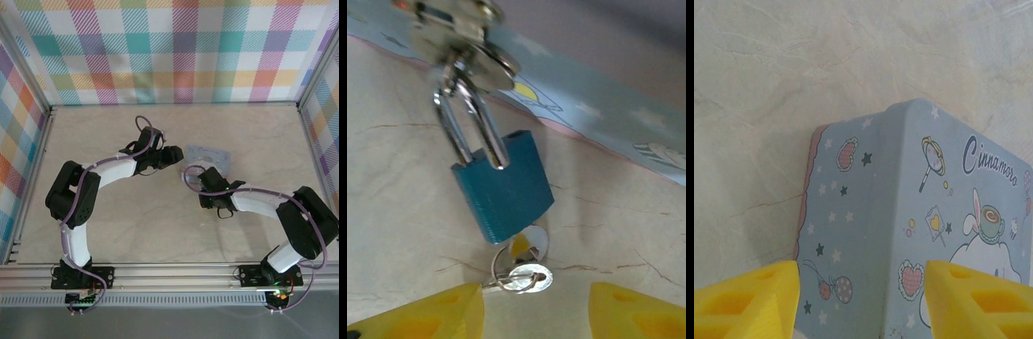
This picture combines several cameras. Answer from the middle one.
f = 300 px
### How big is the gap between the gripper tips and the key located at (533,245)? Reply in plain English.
The key located at (533,245) sits 17 mm from the gripper's fingertips.

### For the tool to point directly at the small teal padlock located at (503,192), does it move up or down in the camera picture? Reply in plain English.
In the wrist camera image, pointing straight at the small teal padlock located at (503,192) requires the gripper to move up.

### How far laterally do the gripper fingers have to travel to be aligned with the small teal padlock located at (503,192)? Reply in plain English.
Measured sideways from the fingers, the position of the small teal padlock located at (503,192) is 9 mm to the left.

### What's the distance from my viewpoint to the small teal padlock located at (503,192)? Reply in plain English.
The depth of the small teal padlock located at (503,192) is 82 mm.

